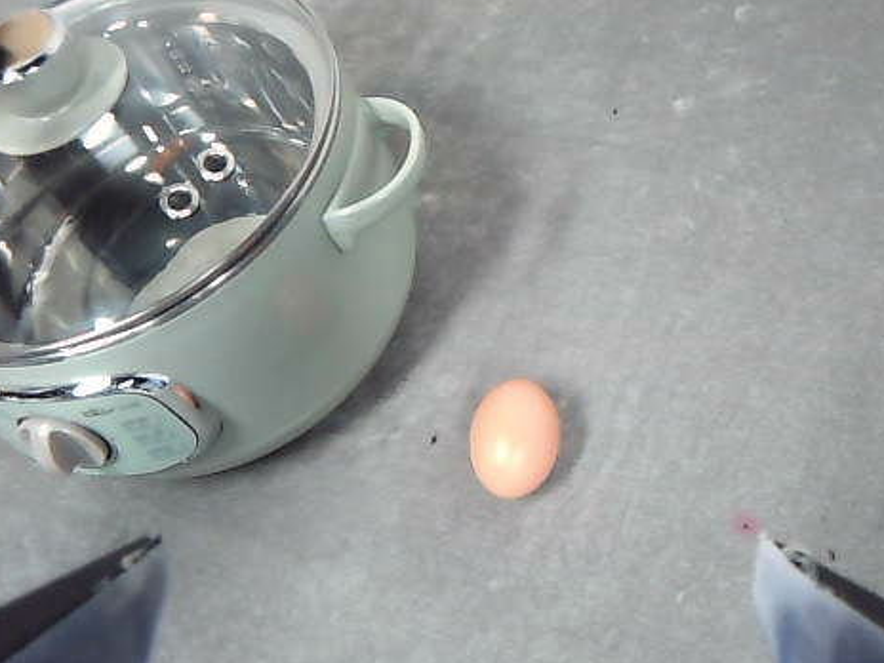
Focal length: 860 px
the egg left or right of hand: right
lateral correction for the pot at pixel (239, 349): left
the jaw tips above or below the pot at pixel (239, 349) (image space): below
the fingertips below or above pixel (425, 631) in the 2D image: above
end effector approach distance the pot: 0.236 m
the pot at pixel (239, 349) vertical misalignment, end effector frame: down 0.043 m
